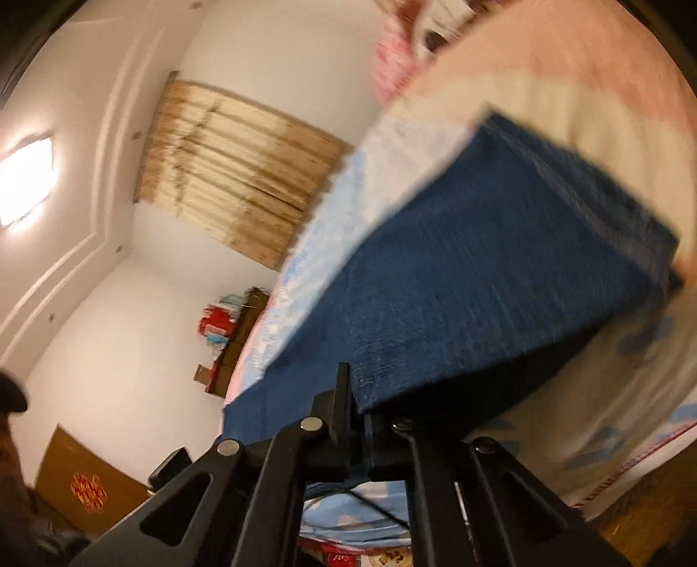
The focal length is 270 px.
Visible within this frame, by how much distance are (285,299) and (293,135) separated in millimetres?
1932

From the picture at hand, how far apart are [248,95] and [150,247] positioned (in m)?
2.262

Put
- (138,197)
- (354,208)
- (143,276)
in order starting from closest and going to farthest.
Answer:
(354,208), (138,197), (143,276)

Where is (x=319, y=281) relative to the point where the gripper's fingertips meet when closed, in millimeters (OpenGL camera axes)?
(-48, 63, -264)

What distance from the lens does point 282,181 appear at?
2.248 metres

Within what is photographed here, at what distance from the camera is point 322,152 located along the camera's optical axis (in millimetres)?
2089

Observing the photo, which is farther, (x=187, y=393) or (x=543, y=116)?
(x=187, y=393)

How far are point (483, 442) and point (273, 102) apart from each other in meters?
2.616

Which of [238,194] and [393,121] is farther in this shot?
[238,194]

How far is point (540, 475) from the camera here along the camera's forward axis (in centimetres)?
6.9

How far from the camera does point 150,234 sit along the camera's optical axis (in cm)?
260.3

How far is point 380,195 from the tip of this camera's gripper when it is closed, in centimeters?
24.3

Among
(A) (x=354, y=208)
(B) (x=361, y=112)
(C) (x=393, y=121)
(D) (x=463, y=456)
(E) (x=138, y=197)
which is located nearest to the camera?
(D) (x=463, y=456)

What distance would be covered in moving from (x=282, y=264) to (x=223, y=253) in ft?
2.333

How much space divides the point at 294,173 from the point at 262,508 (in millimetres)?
2514

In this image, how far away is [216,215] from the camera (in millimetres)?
2443

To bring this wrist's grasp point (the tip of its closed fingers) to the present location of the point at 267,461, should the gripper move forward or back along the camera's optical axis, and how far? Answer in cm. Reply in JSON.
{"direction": "back", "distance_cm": 7.1}

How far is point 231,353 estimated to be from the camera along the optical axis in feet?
7.365

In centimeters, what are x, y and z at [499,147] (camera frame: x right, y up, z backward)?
(9.0, 9.3, -12.5)

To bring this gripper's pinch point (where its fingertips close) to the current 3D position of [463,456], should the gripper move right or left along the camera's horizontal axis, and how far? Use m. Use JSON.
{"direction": "right", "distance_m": 0.031}

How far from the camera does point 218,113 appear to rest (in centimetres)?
180.2

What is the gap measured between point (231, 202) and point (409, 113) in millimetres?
2410

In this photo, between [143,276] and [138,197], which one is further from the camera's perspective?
[143,276]

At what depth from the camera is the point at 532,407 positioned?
8.7cm

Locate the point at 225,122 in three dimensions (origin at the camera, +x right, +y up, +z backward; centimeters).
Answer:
(-117.1, 163.7, -187.1)

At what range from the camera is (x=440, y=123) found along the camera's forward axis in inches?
9.13

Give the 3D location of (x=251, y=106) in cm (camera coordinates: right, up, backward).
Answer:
(-88.7, 171.4, -179.6)
